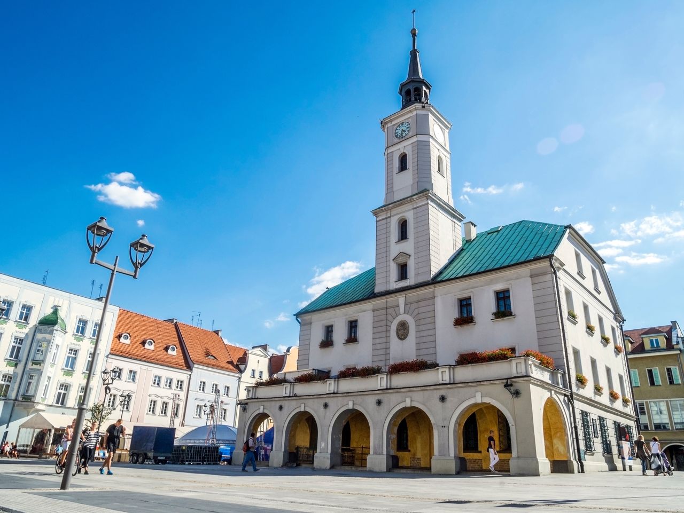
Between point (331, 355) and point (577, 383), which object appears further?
point (331, 355)

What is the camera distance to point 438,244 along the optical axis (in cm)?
3397

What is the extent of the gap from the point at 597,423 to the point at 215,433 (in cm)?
2701

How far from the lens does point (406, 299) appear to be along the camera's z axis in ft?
107

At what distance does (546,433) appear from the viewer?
2478 centimetres

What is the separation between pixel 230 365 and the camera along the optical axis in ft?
205

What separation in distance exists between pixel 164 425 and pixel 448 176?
38.5 m

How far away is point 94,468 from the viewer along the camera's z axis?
873 inches

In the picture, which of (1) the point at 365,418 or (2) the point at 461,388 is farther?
(1) the point at 365,418

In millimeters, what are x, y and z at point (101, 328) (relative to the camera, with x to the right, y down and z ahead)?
(-6511, 1951, 13430)

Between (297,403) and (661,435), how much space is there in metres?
39.8

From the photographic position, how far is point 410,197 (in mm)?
35344

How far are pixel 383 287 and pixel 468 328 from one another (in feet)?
25.5

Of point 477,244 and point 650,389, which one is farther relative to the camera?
point 650,389

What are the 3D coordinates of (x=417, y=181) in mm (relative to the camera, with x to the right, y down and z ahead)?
(5492, -5472, 36062)

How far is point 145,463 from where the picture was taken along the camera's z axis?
32.8 meters

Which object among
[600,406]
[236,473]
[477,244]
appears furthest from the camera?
[477,244]

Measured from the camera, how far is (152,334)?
186ft

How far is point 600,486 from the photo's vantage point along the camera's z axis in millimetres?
14391

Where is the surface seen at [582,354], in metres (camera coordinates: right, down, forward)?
(13.51, 5.49, 27.86)

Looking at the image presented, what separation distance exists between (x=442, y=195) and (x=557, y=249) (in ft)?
35.8

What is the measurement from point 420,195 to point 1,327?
122ft

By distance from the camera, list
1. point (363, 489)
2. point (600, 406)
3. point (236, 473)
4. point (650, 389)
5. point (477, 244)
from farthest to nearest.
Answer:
point (650, 389), point (477, 244), point (600, 406), point (236, 473), point (363, 489)
